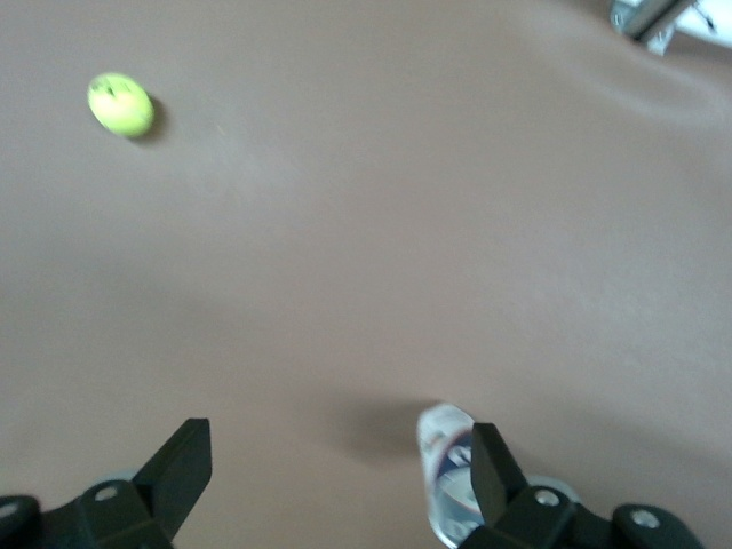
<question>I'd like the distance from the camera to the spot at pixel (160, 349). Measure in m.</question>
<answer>0.60</answer>
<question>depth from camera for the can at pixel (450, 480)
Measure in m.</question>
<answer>0.39</answer>
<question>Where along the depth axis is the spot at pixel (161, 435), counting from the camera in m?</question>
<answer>0.60</answer>
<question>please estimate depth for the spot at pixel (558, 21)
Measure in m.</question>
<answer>0.57</answer>
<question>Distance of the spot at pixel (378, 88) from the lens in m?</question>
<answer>0.58</answer>
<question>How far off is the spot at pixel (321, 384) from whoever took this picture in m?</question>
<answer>0.59</answer>
